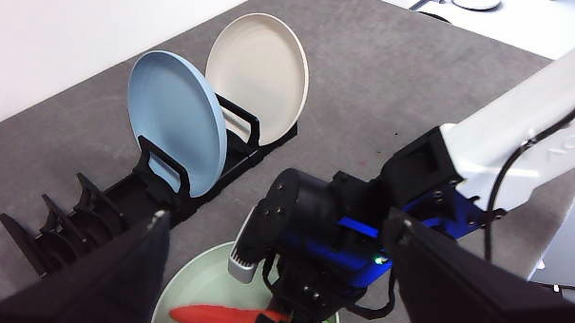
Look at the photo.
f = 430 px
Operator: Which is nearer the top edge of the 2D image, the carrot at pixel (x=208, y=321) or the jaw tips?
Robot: The jaw tips are nearer the top of the 2D image than the carrot at pixel (x=208, y=321).
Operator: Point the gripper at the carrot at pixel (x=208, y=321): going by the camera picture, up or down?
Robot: Shift down.
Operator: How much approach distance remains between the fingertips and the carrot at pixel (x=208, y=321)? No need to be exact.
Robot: I'd say 0.25 m.
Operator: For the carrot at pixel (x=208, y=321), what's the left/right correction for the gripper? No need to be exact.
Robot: 0.08 m left to line up with the carrot at pixel (x=208, y=321).
